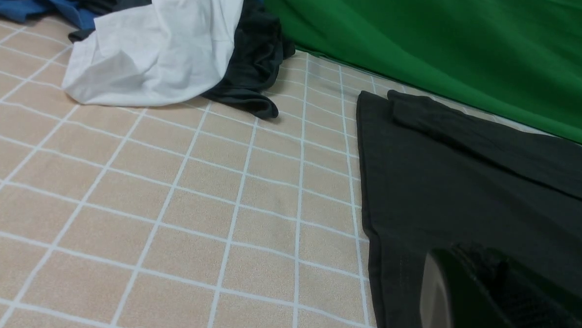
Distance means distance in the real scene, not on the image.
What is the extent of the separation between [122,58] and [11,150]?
0.118 m

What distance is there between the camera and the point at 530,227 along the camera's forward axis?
42.9 cm

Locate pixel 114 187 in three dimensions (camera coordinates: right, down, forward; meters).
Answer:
(-0.120, 0.016, 0.302)

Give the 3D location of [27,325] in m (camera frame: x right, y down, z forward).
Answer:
(-0.126, 0.078, 0.212)

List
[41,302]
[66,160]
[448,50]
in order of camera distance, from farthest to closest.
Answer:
[448,50] > [66,160] > [41,302]

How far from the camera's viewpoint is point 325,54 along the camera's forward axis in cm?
61.4

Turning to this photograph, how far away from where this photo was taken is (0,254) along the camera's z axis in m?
0.237

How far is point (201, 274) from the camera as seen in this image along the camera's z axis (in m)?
0.267

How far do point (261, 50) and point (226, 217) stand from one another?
253mm

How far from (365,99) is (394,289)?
288 millimetres

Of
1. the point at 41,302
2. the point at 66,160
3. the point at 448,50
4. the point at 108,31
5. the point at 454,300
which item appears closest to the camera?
the point at 454,300

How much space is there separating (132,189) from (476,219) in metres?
0.301

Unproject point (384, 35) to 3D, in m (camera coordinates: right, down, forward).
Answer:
(0.125, -0.172, 0.595)

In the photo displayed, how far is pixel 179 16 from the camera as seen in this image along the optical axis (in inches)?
16.21

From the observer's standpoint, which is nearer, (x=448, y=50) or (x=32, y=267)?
(x=32, y=267)

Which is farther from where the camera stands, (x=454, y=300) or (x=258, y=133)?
(x=258, y=133)

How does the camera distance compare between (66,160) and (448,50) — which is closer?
(66,160)

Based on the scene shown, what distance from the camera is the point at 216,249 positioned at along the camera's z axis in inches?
11.29

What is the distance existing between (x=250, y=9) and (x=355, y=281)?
13.10 inches

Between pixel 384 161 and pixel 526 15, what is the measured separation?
30.5cm

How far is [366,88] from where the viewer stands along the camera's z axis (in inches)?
22.93

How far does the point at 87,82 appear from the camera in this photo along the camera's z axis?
0.364 meters

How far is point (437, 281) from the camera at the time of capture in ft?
0.342
